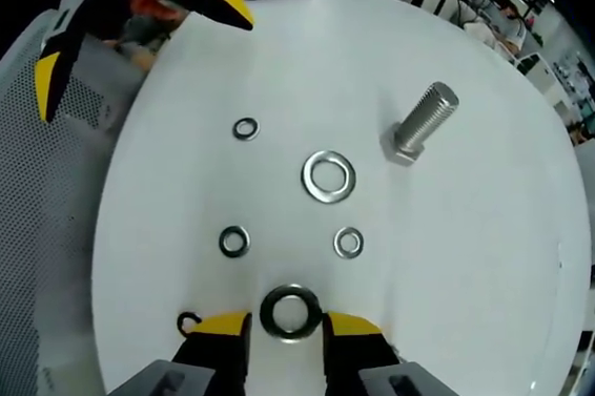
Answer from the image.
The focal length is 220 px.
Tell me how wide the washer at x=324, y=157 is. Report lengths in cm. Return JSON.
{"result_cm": 3.6}
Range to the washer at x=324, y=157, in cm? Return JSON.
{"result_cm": 14.3}
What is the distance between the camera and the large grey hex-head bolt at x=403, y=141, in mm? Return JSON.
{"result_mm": 125}
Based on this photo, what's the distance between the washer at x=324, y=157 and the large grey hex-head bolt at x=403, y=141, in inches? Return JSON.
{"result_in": 2.2}
